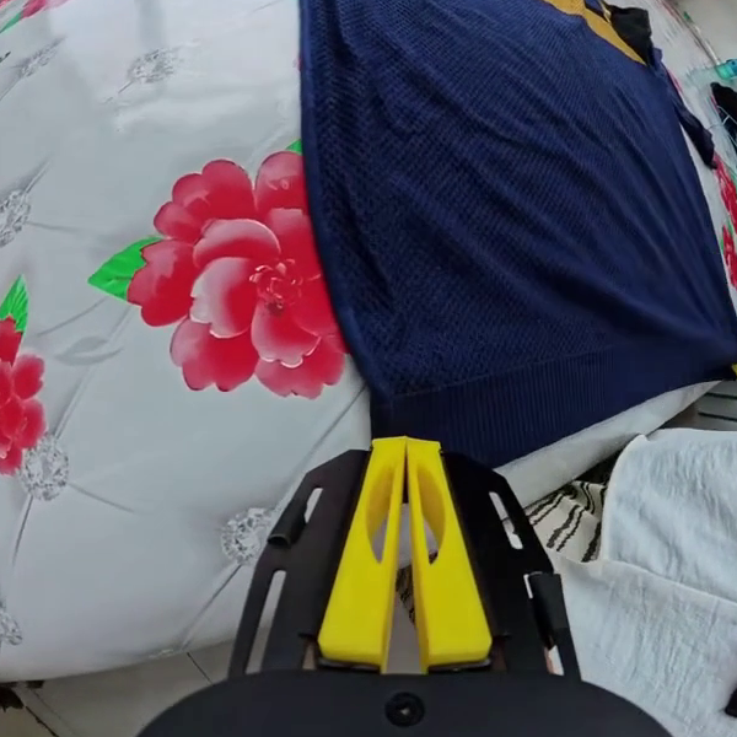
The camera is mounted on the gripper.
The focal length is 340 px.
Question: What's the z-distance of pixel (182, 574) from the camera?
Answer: 150mm

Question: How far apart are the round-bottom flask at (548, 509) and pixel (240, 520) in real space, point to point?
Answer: No round-bottom flask in view, so I can't say.

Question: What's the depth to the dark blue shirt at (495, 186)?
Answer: 214mm

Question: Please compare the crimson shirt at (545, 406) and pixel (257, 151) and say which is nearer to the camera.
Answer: I can't spot any crimson shirt.

